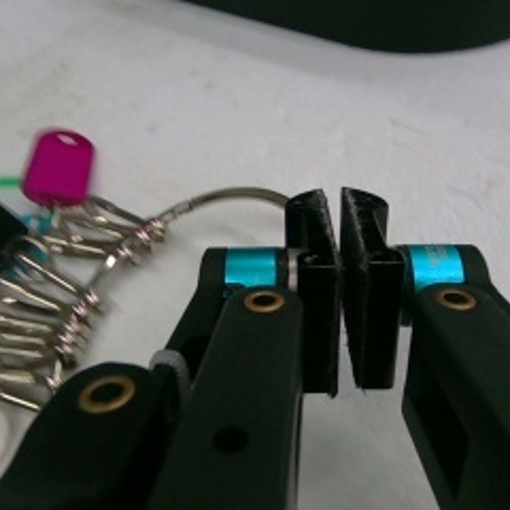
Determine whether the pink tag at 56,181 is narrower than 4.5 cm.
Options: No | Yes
Yes
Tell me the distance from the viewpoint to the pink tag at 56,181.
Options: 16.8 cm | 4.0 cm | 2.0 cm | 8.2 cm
16.8 cm
